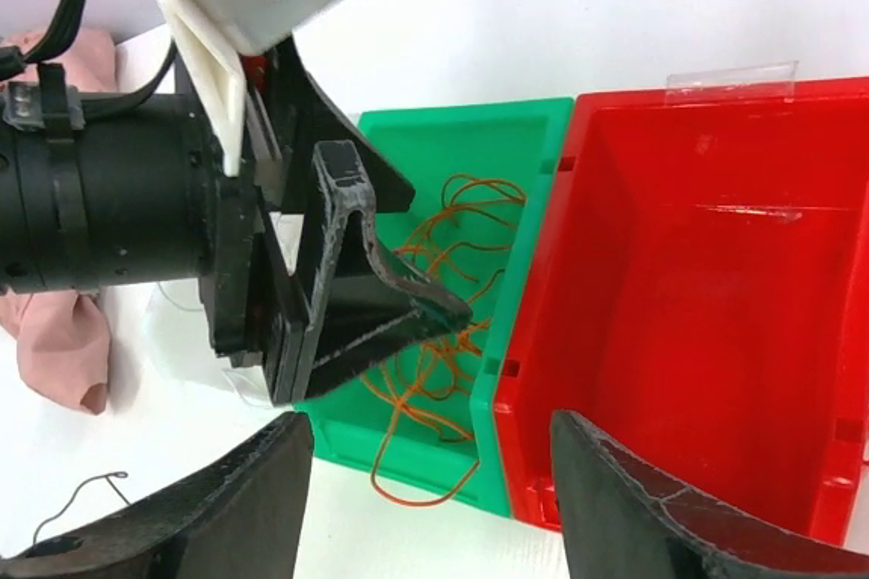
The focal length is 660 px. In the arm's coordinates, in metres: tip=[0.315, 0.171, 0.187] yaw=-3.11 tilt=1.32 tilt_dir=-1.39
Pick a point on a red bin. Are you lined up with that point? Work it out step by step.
Red bin: pixel (697, 327)
Spot straight below the gripper: (629, 515)
Gap right in the picture ≈ 0.042 m
Gap up in the picture ≈ 0.082 m
Picture right, in the arm's axes = (cos(yaw), sin(yaw)) = (cos(-3.11), sin(-3.11)) = (-1.000, -0.032)
Picture up, in the arm's axes = (-sin(yaw), cos(yaw)) = (0.032, -1.000)
Move = gap right · picture right + gap up · picture up = 0.042 · (-1.000, -0.032) + 0.082 · (0.032, -1.000) = (-0.039, -0.083) m
New position = tip + move = (0.315, 0.171) + (-0.039, -0.083) = (0.276, 0.088) m
Distance to move = √((-0.039)² + (-0.083)²) = 0.092 m
Lined up (within 0.02 m)? 0.092 ≥ 0.02, so no
